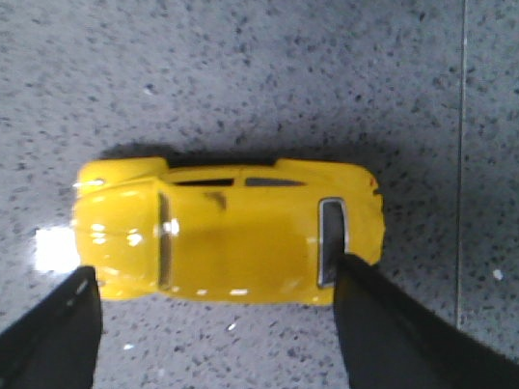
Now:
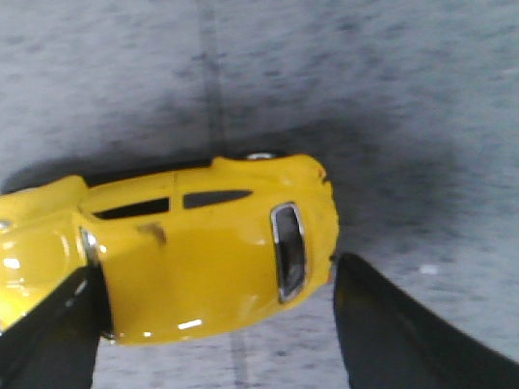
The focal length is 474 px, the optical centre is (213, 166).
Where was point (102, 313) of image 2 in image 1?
on the gripper
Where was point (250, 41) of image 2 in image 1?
[506, 61]
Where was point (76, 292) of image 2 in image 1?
on the gripper
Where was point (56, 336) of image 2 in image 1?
on the gripper
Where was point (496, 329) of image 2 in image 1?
out of view
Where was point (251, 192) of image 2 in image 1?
moved
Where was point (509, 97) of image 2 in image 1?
out of view
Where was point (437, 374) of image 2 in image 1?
on the gripper
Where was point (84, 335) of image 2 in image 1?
on the gripper
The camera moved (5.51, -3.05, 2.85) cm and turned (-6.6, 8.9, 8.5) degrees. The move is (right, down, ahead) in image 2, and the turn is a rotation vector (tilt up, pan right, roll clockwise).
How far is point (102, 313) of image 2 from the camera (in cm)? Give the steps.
Match in image 1: it moves with the camera, so can't triangulate
Depth by eye ~ 10.9 cm
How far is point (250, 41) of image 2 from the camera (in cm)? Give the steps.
Match in image 1: (506, 61)
Lens distortion: small
Corrected for the turn = (506, 61) rotated by (6.6, -8.9, -8.5) degrees = (400, -23)
Parallax in x = 400 - 250 = 150 px
Pixels from centre = 400 - 213 = 187 px
Depth = (focal length * move right - pixels from centre * move ahead) / parallax = (474 * 5.51 - 187 * 2.85) / 150 = (2611.74 - 532.95) / 150 = 2078.79 / 150 = 13.9 cm
